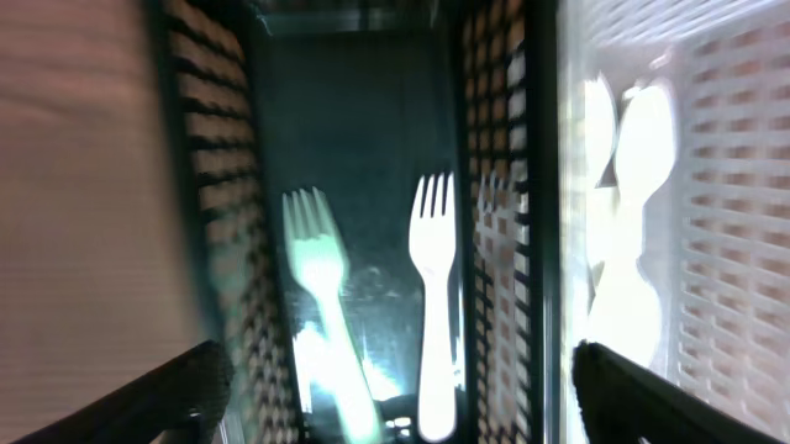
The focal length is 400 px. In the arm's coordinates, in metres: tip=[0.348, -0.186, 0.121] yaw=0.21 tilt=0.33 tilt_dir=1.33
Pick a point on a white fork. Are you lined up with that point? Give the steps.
White fork: pixel (432, 227)
Where the gripper would land: (362, 249)
Gap right in the image ≈ 0.036 m
Gap up in the image ≈ 0.012 m
Image right, in the arm's axes = (cos(yaw), sin(yaw)) = (cos(0.21), sin(0.21)) = (0.978, 0.208)
Image up, in the arm's axes = (-sin(yaw), cos(yaw)) = (-0.208, 0.978)
Move = gap right × image right + gap up × image up = 0.036 × (0.978, 0.208) + 0.012 × (-0.208, 0.978) = (0.033, 0.019) m
Goal = tip + move = (0.348, -0.186) + (0.033, 0.019) = (0.381, -0.167) m
Length of the move = √(0.033² + 0.019²) = 0.038 m
Lined up (within 0.02 m)? 0.038 ≥ 0.02, so no
